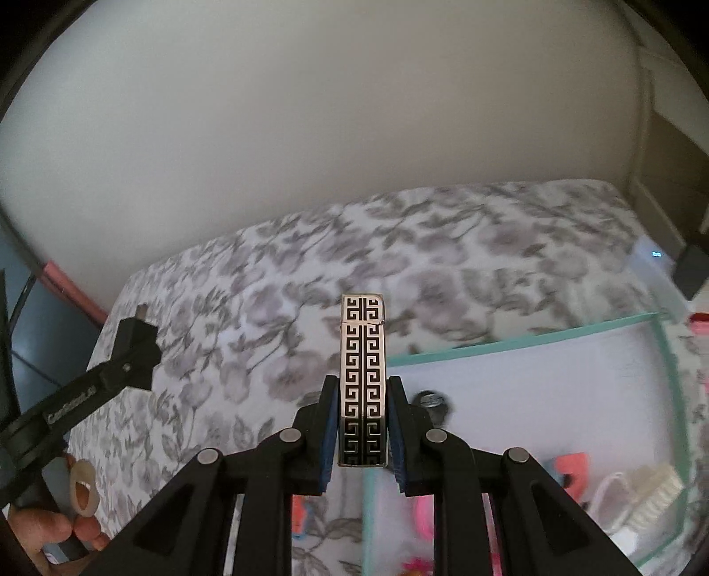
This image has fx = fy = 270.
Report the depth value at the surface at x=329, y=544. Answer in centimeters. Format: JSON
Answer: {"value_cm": 17.0}
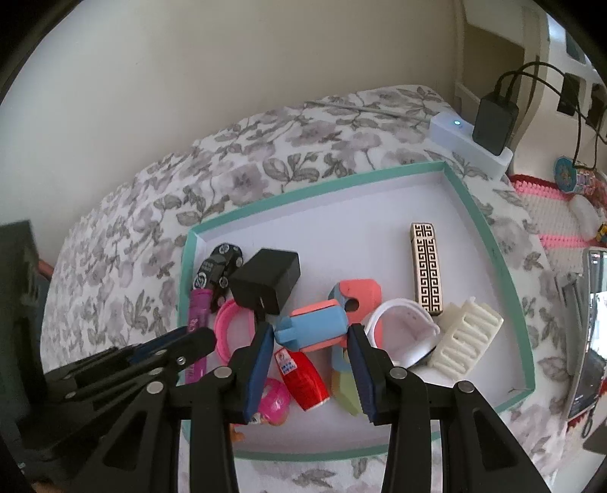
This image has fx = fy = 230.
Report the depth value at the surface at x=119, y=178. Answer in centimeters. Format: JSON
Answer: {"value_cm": 46.9}
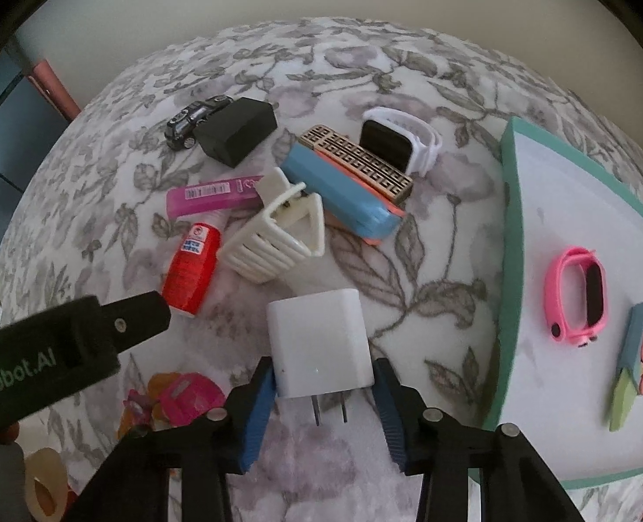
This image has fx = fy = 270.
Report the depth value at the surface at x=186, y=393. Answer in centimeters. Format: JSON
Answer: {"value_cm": 9.4}
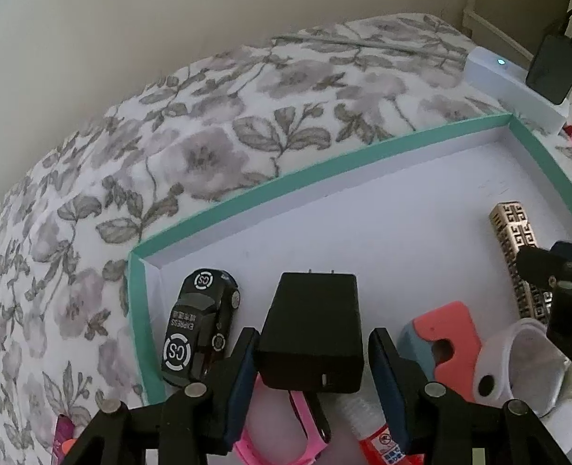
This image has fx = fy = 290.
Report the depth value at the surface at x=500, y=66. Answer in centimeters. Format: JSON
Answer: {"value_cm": 18.9}
